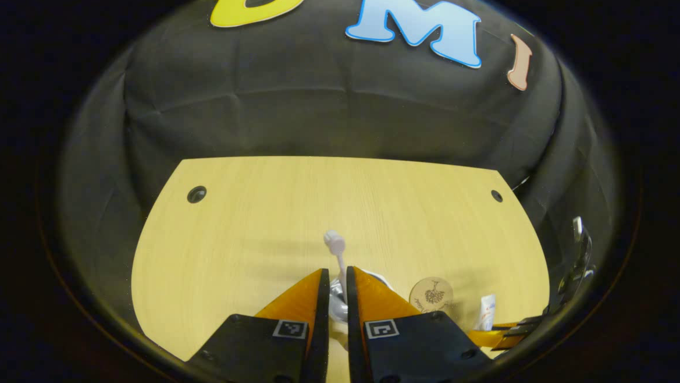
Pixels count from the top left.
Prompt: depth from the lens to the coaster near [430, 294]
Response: 26 centimetres from the camera.

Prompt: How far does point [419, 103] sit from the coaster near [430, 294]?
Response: Somewhere around 53 centimetres.

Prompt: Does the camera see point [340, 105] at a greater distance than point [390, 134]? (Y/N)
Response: N.

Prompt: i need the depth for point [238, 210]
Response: Maybe 34 centimetres.

